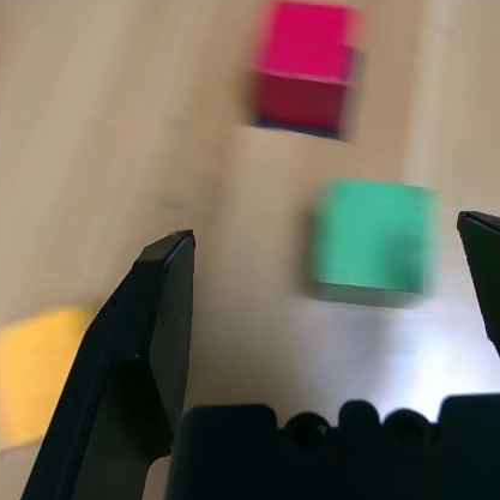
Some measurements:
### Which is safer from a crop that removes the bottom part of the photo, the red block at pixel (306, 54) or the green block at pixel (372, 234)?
the red block

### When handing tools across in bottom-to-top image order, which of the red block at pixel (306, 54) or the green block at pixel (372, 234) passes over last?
the red block

